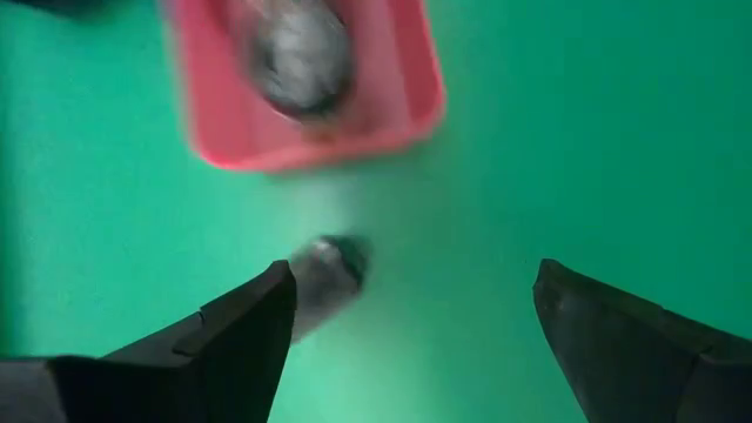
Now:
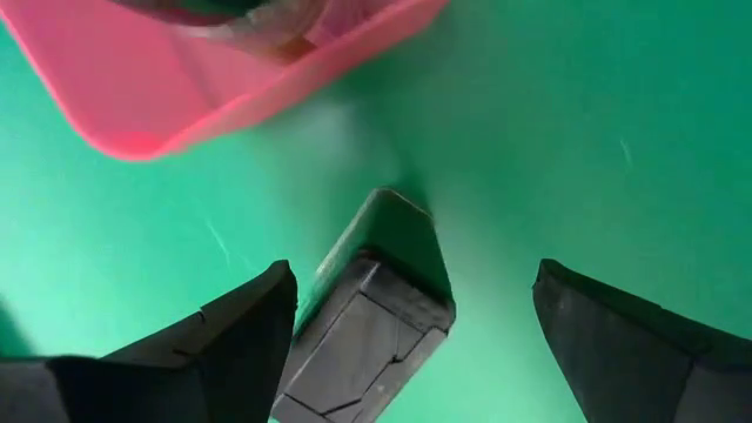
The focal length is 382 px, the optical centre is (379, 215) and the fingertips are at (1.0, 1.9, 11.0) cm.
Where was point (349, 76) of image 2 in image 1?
[349, 164]
